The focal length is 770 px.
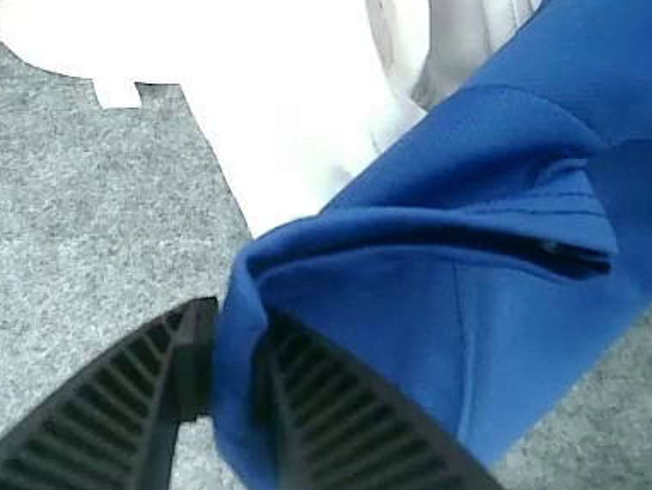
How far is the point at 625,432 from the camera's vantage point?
249mm

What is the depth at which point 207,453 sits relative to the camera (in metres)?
0.259

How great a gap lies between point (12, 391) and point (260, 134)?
150 millimetres

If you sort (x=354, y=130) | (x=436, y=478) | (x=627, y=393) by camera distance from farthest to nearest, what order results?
(x=627, y=393)
(x=354, y=130)
(x=436, y=478)

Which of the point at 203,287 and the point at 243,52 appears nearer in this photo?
the point at 243,52

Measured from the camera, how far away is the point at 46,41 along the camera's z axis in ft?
0.752

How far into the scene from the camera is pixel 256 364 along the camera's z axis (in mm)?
121

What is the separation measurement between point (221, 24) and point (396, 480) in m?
0.114

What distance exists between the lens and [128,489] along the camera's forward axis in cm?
8.8

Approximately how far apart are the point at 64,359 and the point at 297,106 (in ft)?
0.471

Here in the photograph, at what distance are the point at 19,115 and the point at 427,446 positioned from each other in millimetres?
213

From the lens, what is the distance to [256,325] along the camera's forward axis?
121 millimetres

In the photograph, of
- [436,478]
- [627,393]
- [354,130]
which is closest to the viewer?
[436,478]

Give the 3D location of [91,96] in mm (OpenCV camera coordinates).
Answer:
(-81, -51, 257)

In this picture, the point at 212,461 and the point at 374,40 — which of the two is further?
the point at 212,461

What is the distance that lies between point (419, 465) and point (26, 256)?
0.204m

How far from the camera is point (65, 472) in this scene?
9.0 centimetres

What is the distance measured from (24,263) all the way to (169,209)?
0.180 ft

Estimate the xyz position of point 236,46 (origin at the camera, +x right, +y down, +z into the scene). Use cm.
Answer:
(-2.0, -4.4, 16.9)

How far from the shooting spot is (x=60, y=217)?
0.260m

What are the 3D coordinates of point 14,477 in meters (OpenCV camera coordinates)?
(-0.036, 0.026, 0.088)

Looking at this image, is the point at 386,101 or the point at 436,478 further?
the point at 386,101

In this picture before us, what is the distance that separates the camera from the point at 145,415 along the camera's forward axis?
0.102 meters
